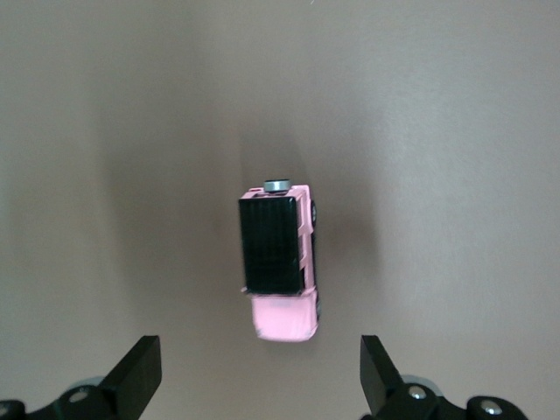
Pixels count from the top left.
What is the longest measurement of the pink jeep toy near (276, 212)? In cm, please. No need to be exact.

Roughly 11 centimeters.

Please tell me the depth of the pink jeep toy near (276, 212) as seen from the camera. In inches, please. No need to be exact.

The pink jeep toy near (276, 212) sits about 8 inches away.

